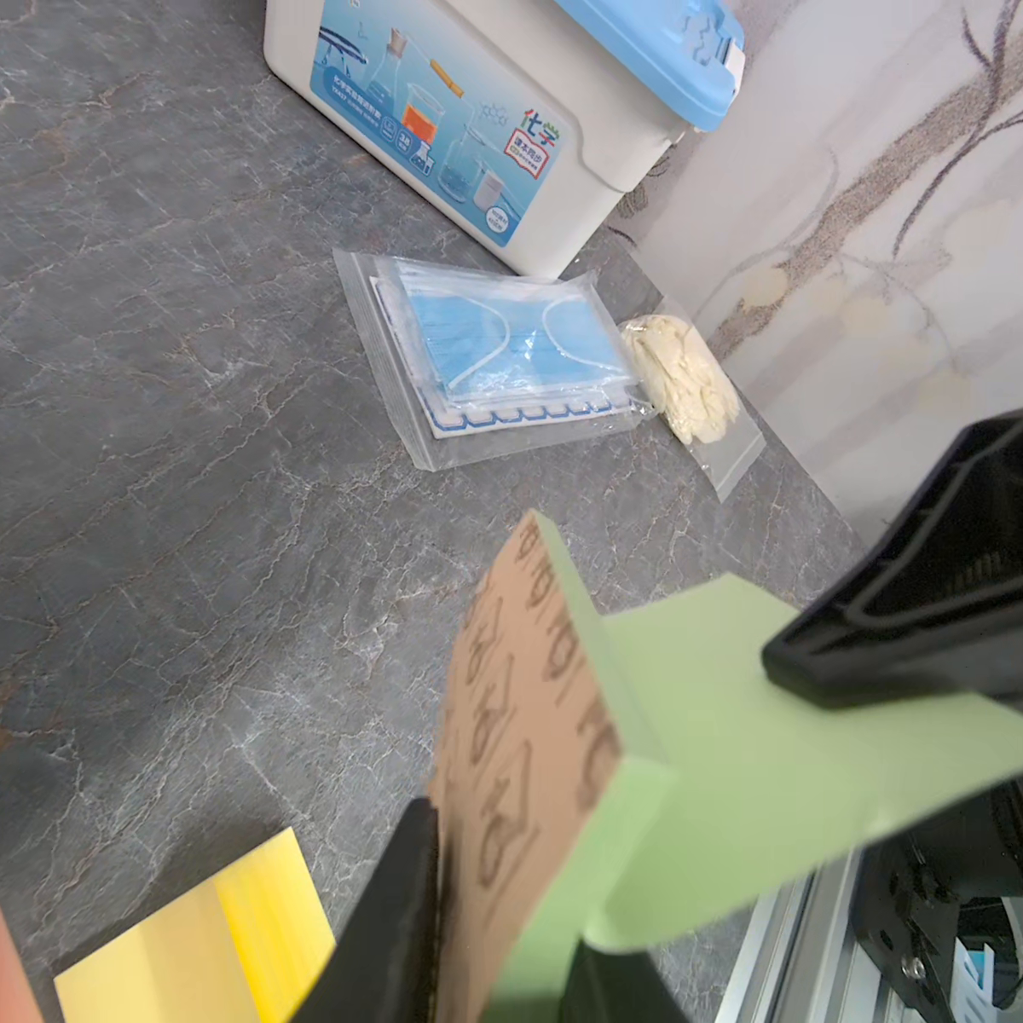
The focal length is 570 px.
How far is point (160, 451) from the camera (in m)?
0.266
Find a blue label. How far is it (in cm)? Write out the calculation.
Location: (414, 83)
Edge pixels: (388, 155), (479, 44)
Span in pixels = sqrt((479 - 388)^2 + (155 - 44)^2) = 144 px
True span ≈ 9.6 cm
Depth = focal length * true span / span in pixels = 570 * 9.6 / 144 = 38.0 cm
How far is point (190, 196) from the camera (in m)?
0.343
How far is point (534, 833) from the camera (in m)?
0.062
